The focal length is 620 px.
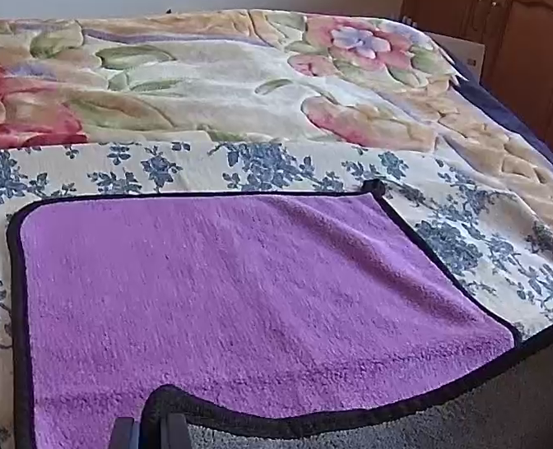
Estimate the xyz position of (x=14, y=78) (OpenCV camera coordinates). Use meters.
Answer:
(-0.294, -0.175, 0.647)

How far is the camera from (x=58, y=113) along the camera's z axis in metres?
0.591

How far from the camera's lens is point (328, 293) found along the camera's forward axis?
1.215ft

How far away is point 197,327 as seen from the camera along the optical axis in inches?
12.56

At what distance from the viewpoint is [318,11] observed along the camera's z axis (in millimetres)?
1796

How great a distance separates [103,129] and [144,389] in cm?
37.5

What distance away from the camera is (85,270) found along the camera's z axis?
343 mm

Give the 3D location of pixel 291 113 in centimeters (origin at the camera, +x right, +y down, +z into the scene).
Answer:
(1.9, -12.5, 68.6)

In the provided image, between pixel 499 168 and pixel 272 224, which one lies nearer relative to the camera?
pixel 272 224

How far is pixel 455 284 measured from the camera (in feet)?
1.345

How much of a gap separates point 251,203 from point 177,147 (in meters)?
0.096

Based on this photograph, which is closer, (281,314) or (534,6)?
(281,314)

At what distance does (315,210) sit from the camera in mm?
451

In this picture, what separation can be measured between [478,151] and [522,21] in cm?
94.4

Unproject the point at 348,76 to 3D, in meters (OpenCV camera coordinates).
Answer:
(0.108, -0.212, 0.867)

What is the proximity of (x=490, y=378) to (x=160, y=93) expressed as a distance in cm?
54.0

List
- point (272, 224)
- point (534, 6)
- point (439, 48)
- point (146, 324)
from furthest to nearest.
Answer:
1. point (534, 6)
2. point (439, 48)
3. point (272, 224)
4. point (146, 324)

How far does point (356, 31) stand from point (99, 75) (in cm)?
47.2

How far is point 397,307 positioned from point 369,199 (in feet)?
0.465

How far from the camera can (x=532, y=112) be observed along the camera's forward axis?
1.456 metres

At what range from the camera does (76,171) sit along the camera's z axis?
45.1 cm

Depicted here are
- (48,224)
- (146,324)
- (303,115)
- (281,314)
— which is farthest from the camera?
(303,115)

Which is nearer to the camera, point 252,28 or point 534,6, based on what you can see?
point 252,28
